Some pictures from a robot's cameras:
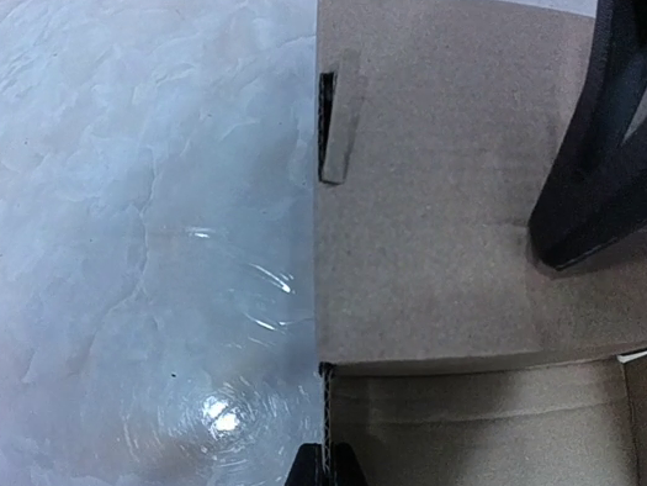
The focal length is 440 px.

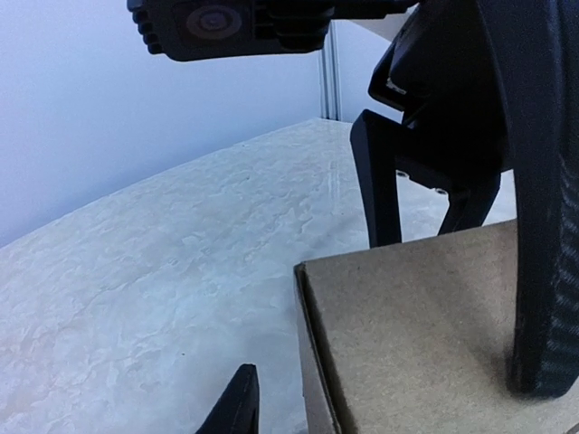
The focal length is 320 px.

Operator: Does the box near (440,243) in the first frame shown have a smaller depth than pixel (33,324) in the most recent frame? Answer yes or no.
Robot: Yes.
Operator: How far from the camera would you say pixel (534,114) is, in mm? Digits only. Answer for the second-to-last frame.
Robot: 86
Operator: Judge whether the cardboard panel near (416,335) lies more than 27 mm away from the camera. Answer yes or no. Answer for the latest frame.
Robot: Yes.
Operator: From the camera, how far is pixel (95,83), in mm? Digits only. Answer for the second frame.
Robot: 342
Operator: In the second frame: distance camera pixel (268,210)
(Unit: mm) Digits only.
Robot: 309
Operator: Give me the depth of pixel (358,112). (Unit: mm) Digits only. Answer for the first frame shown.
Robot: 86
